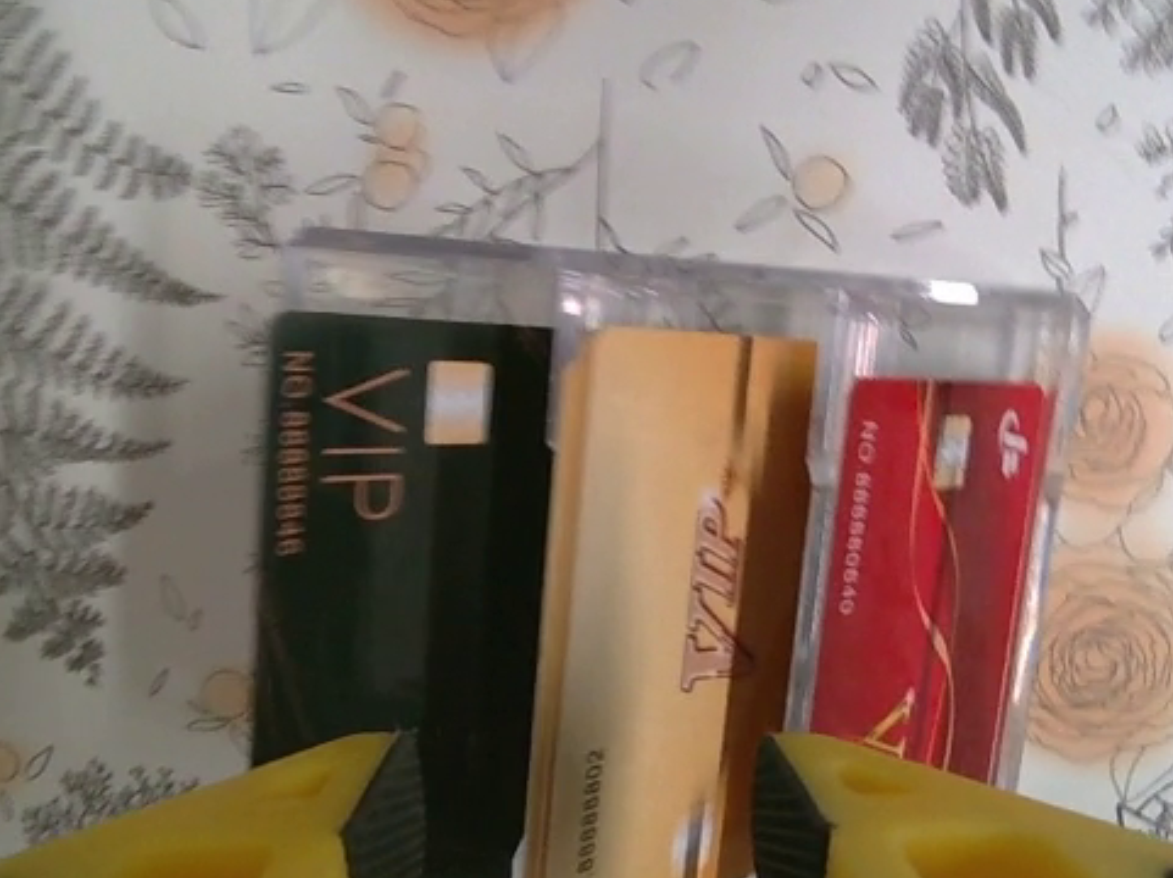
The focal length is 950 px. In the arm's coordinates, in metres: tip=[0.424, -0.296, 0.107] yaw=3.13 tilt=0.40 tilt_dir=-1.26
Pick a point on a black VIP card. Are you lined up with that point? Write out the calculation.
Black VIP card: at (379, 552)
Spot straight below the gripper: (617, 675)
Gap right in the picture: about -0.029 m
Gap up in the picture: about 0.017 m
Picture right, in the arm's axes = (cos(yaw), sin(yaw)) = (cos(3.13), sin(3.13)) = (-1.000, 0.012)
Picture up, in the arm's axes = (-sin(yaw), cos(yaw)) = (-0.012, -1.000)
Move = gap right * picture right + gap up * picture up = -0.029 * (-1.000, 0.012) + 0.017 * (-0.012, -1.000) = (0.029, -0.017) m
New position = tip + move = (0.424, -0.296) + (0.029, -0.017) = (0.453, -0.313) m
Length of the move = sqrt(0.029^2 + (-0.017)^2) = 0.034 m
Lined up (within 0.02 m)? 0.034 >= 0.02, so no
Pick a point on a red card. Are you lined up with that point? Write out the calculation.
Red card: at (940, 562)
Spot straight below the gripper: (617, 675)
Gap right in the picture: about 0.047 m
Gap up in the picture: about 0.010 m
Picture right, in the arm's axes = (cos(yaw), sin(yaw)) = (cos(3.13), sin(3.13)) = (-1.000, 0.012)
Picture up, in the arm's axes = (-sin(yaw), cos(yaw)) = (-0.012, -1.000)
Move = gap right * picture right + gap up * picture up = 0.047 * (-1.000, 0.012) + 0.010 * (-0.012, -1.000) = (-0.047, -0.009) m
New position = tip + move = (0.424, -0.296) + (-0.047, -0.009) = (0.377, -0.305) m
Length of the move = sqrt((-0.047)^2 + (-0.009)^2) = 0.048 m
Lined up (within 0.02 m)? 0.048 >= 0.02, so no
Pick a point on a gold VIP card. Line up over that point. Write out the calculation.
Gold VIP card: at (659, 603)
Spot straight below the gripper: (617, 675)
Gap right in the picture: about 0.006 m
Gap up in the picture: about 0.008 m
Picture right, in the arm's axes = (cos(yaw), sin(yaw)) = (cos(3.13), sin(3.13)) = (-1.000, 0.012)
Picture up, in the arm's axes = (-sin(yaw), cos(yaw)) = (-0.012, -1.000)
Move = gap right * picture right + gap up * picture up = 0.006 * (-1.000, 0.012) + 0.008 * (-0.012, -1.000) = (-0.006, -0.008) m
New position = tip + move = (0.424, -0.296) + (-0.006, -0.008) = (0.418, -0.304) m
Length of the move = sqrt((-0.006)^2 + (-0.008)^2) = 0.010 m
Lined up before moving (within 0.02 m)? 0.010 < 0.02, so yes
